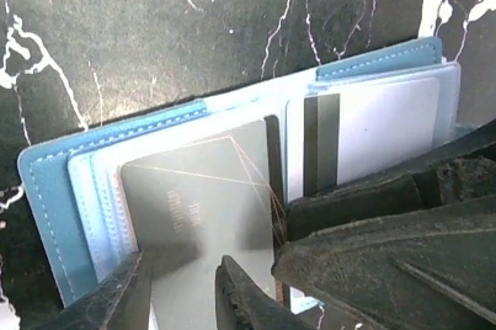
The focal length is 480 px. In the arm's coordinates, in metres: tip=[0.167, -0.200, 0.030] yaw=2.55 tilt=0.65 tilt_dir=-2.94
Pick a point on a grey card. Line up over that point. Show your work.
Grey card: at (196, 202)
Going straight down, the gripper lands at: (169, 253)
Offset right in the picture ~ 0.010 m
Offset up in the picture ~ 0.016 m
Picture right, in the arm's axes = (cos(yaw), sin(yaw)) = (cos(2.55), sin(2.55)) = (-0.830, 0.558)
Picture up, in the arm's axes = (-sin(yaw), cos(yaw)) = (-0.558, -0.830)
Move = offset right * picture right + offset up * picture up = 0.010 * (-0.830, 0.558) + 0.016 * (-0.558, -0.830) = (-0.017, -0.008) m
New position = tip + move = (0.167, -0.200) + (-0.017, -0.008) = (0.150, -0.208) m
Distance to move = sqrt((-0.017)**2 + (-0.008)**2) = 0.019 m
Lined up to begin with (within 0.02 m)? 0.019 < 0.02, so yes
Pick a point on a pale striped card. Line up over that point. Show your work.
Pale striped card: at (380, 127)
Going straight down, the gripper lands at: (169, 253)
Offset right in the picture ~ 0.083 m
Offset up in the picture ~ 0.031 m
Picture right, in the arm's axes = (cos(yaw), sin(yaw)) = (cos(2.55), sin(2.55)) = (-0.830, 0.558)
Picture up, in the arm's axes = (-sin(yaw), cos(yaw)) = (-0.558, -0.830)
Move = offset right * picture right + offset up * picture up = 0.083 * (-0.830, 0.558) + 0.031 * (-0.558, -0.830) = (-0.086, 0.021) m
New position = tip + move = (0.167, -0.200) + (-0.086, 0.021) = (0.081, -0.179) m
Distance to move = sqrt((-0.086)**2 + 0.021**2) = 0.089 m
Lined up to begin with (within 0.02 m)? 0.089 >= 0.02, so no
